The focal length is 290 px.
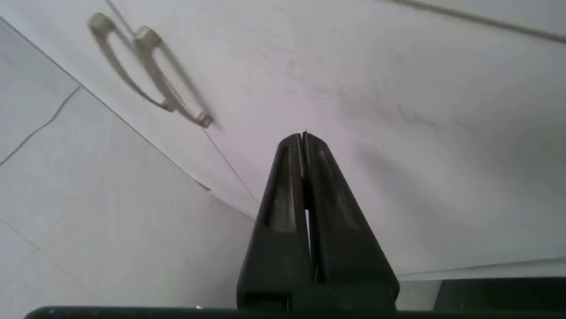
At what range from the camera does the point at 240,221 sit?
0.866 m

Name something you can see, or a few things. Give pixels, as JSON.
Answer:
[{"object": "handles", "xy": [155, 73]}]

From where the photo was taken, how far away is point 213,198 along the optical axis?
35.70 inches
